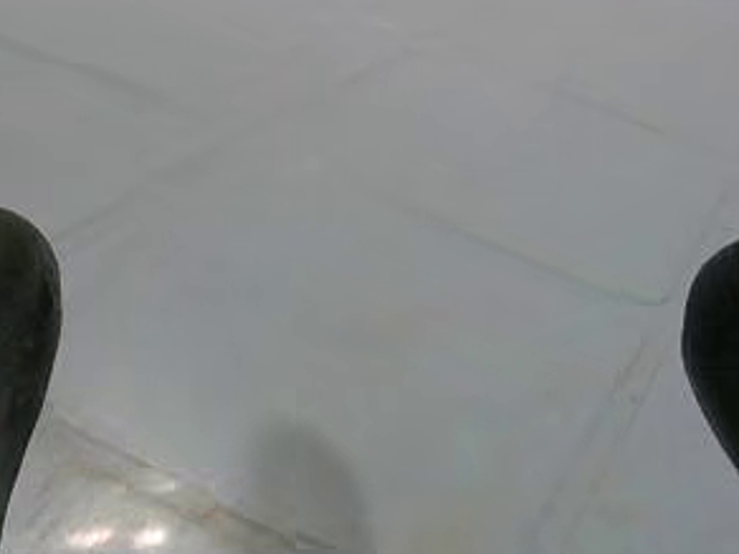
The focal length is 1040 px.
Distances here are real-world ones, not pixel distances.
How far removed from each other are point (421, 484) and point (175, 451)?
0.05 meters

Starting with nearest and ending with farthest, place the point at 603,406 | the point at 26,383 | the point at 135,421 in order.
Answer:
the point at 26,383 < the point at 135,421 < the point at 603,406

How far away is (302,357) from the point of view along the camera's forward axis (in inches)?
8.38

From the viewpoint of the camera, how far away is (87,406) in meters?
0.19

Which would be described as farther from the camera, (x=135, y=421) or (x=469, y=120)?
(x=469, y=120)

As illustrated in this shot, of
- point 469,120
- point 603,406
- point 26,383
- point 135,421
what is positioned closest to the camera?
point 26,383

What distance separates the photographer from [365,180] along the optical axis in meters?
0.28

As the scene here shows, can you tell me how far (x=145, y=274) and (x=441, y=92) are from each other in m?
0.16

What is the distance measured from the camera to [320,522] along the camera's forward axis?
18.0cm

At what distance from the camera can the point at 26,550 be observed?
0.16 metres

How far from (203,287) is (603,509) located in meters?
0.09

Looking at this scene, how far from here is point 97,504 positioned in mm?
170

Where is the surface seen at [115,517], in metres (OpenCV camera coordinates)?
(-0.042, 0.039, 0.169)

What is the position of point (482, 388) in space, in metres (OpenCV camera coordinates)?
(0.023, 0.023, 0.220)

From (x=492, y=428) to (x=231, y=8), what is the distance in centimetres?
20.9

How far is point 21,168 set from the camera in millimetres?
241

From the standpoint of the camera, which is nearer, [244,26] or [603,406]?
[603,406]

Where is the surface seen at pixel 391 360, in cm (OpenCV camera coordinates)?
(0.4, 1.7, 22.0)

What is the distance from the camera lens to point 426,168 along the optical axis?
29.6 cm

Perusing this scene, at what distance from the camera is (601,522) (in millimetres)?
199

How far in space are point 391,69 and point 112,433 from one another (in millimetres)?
202

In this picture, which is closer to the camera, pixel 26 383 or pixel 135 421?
pixel 26 383

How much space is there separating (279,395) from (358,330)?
0.097 feet
